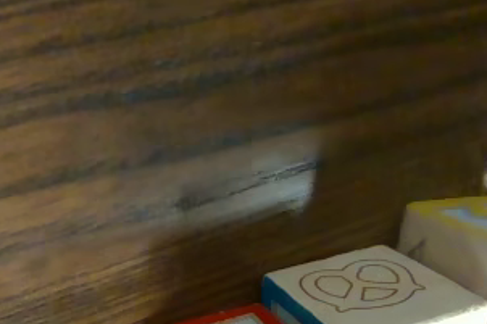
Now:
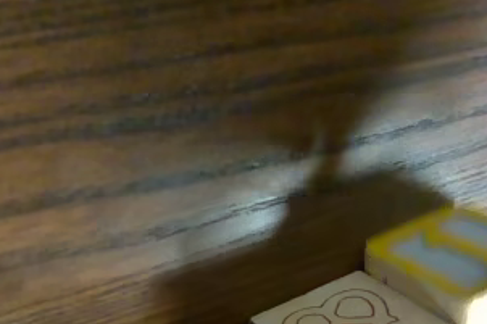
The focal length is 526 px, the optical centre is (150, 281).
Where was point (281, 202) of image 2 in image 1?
[311, 167]
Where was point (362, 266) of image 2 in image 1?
[394, 234]
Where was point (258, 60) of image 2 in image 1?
[283, 16]
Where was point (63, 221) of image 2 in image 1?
[86, 195]
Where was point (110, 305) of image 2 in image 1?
[137, 281]
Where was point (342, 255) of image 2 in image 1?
[378, 222]
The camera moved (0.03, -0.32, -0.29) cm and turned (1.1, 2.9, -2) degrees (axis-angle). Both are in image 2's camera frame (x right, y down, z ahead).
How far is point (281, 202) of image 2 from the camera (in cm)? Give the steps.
Same point in image 1: (311, 167)
Lens distortion: small
Without the rotation = (311, 167) rotated by (-1.1, -2.9, 2) degrees = (285, 184)
Shift in y = 184 - 202 = -18 px
Pixels from centre = 184 - 281 = -97 px
Depth = (focal length × move down - pixels from centre × move ahead) / shift = (526 × (-0.32) - (-97) × (-0.29)) / (-18) = (-168.32 - 28.13) / (-18) = -196.45 / (-18) = 10.9 cm
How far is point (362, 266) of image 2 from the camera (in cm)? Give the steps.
Same point in image 1: (394, 234)
Lens distortion: small
Without the rotation = (394, 234) rotated by (-1.1, -2.9, 2) degrees = (363, 253)
Shift in y = 253 - 266 = -13 px
Pixels from centre = 253 - 281 = -28 px
Depth = (focal length × move down - pixels from centre × move ahead) / shift = (526 × (-0.32) - (-28) × (-0.29)) / (-13) = (-168.32 - 8.12) / (-13) = -176.44 / (-13) = 13.6 cm
